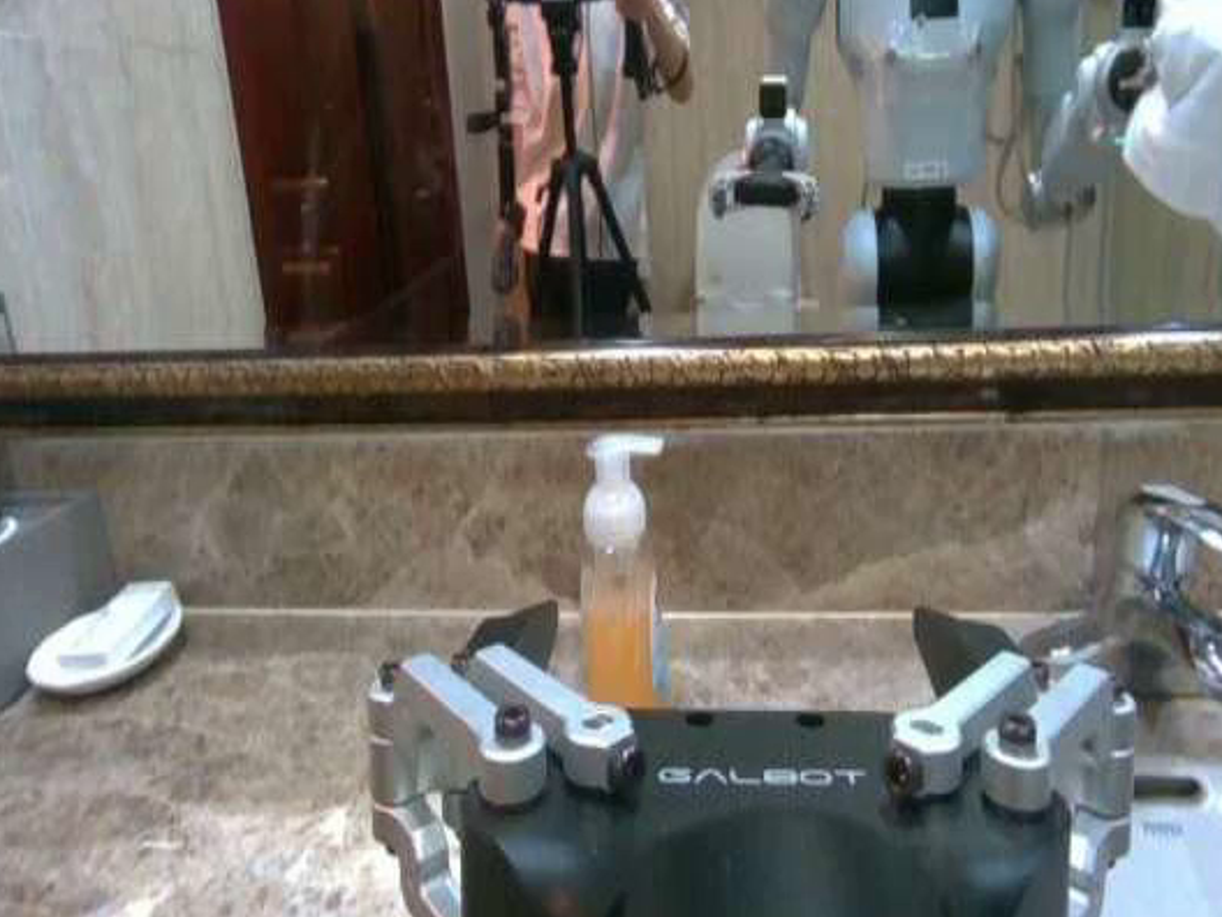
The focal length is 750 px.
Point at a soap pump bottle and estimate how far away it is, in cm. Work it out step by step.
Pixel: (626, 668)
Edge pixels: (581, 572), (652, 571)
Size in pixels = √((652 − 581)² + (572 − 571)²) = 71 px
Actual size ≈ 4.6 cm
Distance = focal length × actual size ÷ size in pixels = 750 × 4.6 ÷ 71 = 48.6 cm
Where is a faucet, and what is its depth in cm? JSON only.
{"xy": [1165, 647], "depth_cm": 44.8}
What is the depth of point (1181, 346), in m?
0.51
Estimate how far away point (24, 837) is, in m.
0.44
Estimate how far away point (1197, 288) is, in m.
2.20
